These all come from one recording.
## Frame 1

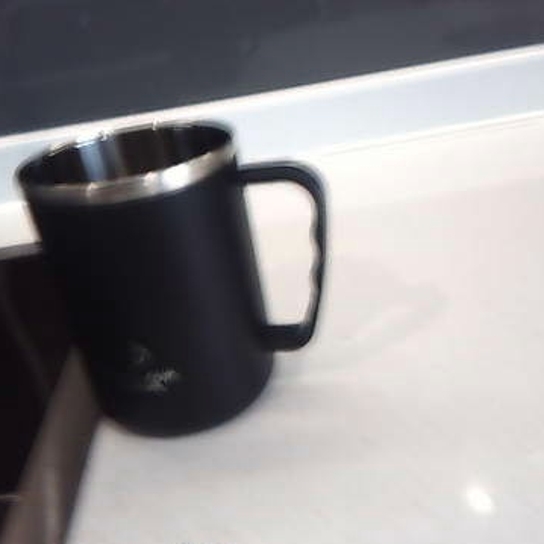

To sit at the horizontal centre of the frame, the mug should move right.
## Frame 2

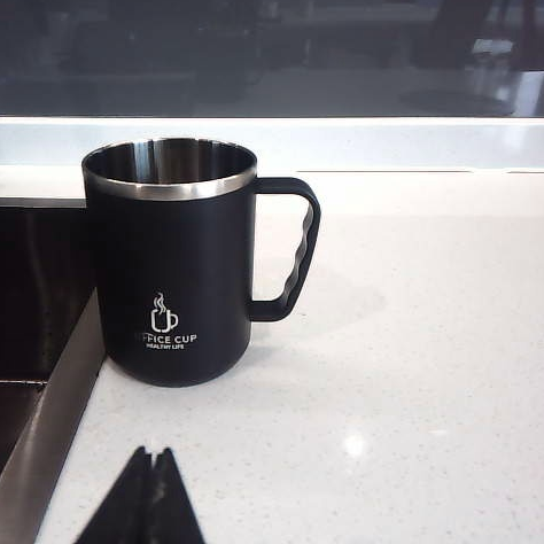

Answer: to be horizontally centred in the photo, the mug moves right.
